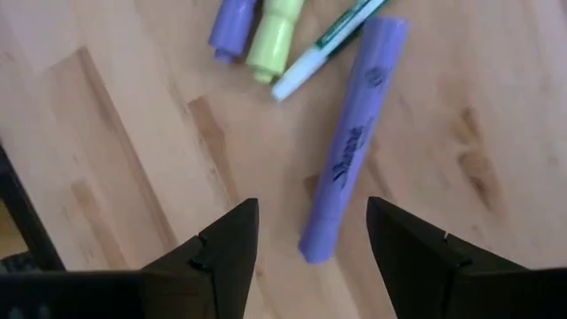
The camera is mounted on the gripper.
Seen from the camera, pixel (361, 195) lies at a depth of 15.1 cm.
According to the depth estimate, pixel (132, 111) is 17.0 cm from the camera.
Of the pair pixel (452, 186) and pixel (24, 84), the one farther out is pixel (24, 84).
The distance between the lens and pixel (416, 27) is 13.2 cm.
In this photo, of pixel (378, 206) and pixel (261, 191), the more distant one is pixel (261, 191).
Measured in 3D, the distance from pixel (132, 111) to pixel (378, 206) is 15.1 cm.
